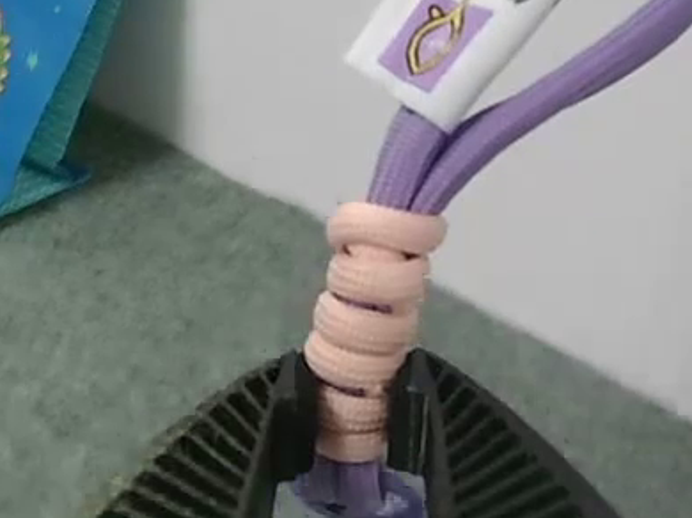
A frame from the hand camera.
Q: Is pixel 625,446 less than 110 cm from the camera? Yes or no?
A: Yes
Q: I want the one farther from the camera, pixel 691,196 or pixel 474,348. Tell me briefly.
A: Looking at pixel 691,196 and pixel 474,348, the one further back is pixel 474,348.
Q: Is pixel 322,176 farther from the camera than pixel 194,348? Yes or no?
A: Yes
